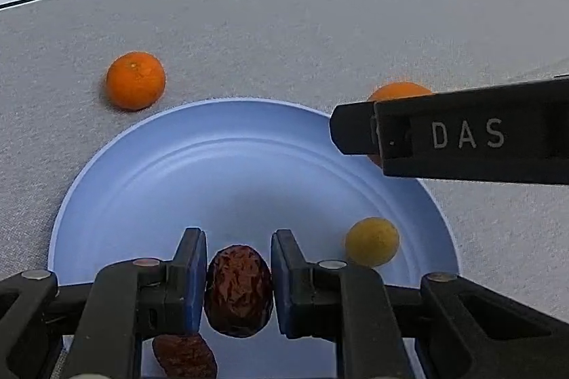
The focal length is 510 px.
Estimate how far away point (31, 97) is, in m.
0.307
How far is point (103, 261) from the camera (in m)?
0.232
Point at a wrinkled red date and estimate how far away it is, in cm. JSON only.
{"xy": [238, 288], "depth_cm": 13.0}
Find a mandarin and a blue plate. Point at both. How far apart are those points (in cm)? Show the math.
Mandarin: at (135, 80), depth ≈ 30.3 cm
Blue plate: at (189, 168), depth ≈ 27.7 cm
Difference in the image plane ≈ 6.2 cm
Depth difference = 30.3 - 27.7 = 2.6 cm
Straight-line distance = √(difference in the image plane² + depth difference²) = √(6.2² + 2.6²) = 6.7 cm
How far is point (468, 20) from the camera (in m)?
0.431
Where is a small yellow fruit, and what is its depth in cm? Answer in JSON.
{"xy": [370, 243], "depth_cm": 24.3}
